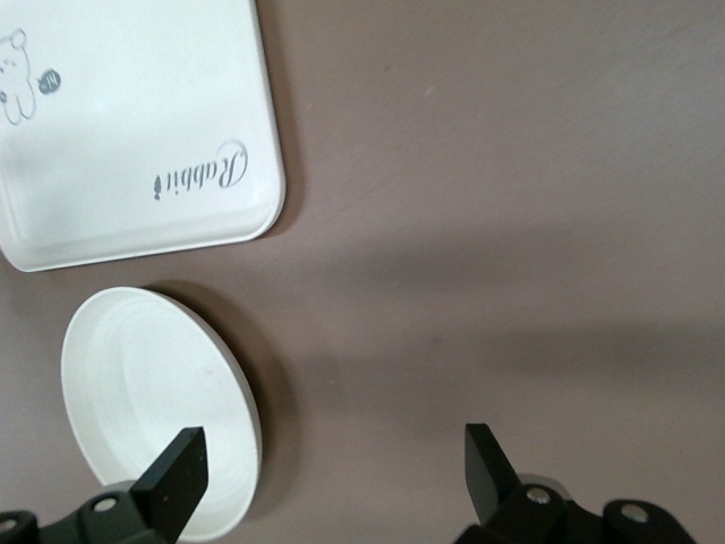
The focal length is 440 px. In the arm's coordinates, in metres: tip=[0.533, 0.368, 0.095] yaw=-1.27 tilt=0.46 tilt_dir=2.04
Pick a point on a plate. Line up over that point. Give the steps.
Plate: at (147, 371)
Where the gripper would land: (420, 348)
Offset right in the picture ≈ -0.219 m
Offset up in the picture ≈ -0.047 m
Picture right, in the arm's axes = (cos(yaw), sin(yaw)) = (cos(-1.27), sin(-1.27)) = (0.296, -0.955)
Picture up, in the arm's axes = (-sin(yaw), cos(yaw)) = (0.955, 0.296)
Move = offset right · picture right + offset up · picture up = -0.219 · (0.296, -0.955) + (-0.047) · (0.955, 0.296) = (-0.110, 0.195) m
Target = tip + move = (0.533, 0.368) + (-0.110, 0.195) = (0.423, 0.563) m
Length of the move = √((-0.110)² + 0.195²) = 0.224 m
Lined up to begin with (within 0.02 m)? 0.224 ≥ 0.02, so no
